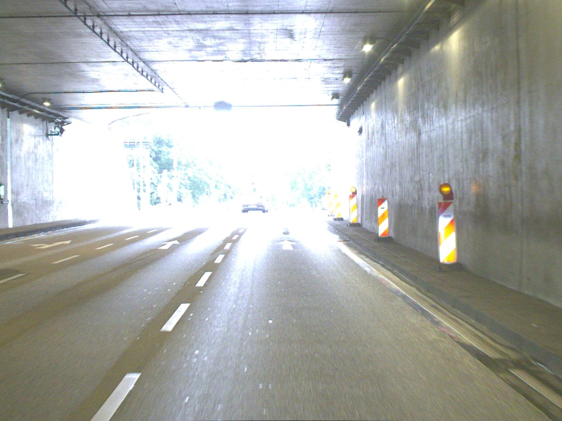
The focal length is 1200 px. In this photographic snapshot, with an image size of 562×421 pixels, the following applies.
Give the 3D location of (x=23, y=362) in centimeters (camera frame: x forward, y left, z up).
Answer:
(1059, 226, -132)

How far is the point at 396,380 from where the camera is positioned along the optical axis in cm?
927

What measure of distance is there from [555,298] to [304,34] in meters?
16.3

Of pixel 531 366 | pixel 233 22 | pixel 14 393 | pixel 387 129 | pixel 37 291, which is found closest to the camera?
pixel 14 393

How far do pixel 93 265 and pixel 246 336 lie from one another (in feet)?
37.1

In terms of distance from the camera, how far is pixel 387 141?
3713 centimetres

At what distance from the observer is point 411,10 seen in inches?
1000

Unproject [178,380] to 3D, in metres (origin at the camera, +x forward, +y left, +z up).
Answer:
(9.38, 0.80, -1.32)

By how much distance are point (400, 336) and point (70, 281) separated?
8335 mm

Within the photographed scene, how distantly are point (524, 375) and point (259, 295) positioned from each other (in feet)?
24.0

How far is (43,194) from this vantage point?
4687 centimetres

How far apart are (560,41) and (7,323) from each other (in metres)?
7.06

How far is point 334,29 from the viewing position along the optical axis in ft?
93.1

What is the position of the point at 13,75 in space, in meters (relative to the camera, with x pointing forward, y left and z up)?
(37.11, 8.26, 4.14)

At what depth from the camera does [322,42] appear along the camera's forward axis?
101ft

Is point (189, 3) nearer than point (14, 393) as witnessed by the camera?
No

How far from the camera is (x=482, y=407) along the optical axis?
8161 mm

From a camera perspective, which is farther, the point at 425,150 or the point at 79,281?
the point at 425,150

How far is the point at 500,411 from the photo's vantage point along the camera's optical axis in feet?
26.6

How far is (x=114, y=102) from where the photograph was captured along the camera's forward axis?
50.2 meters

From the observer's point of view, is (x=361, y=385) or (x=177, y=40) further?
(x=177, y=40)

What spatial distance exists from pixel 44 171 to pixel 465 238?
29658 millimetres

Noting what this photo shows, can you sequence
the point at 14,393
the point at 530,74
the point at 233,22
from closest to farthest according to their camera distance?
1. the point at 14,393
2. the point at 530,74
3. the point at 233,22
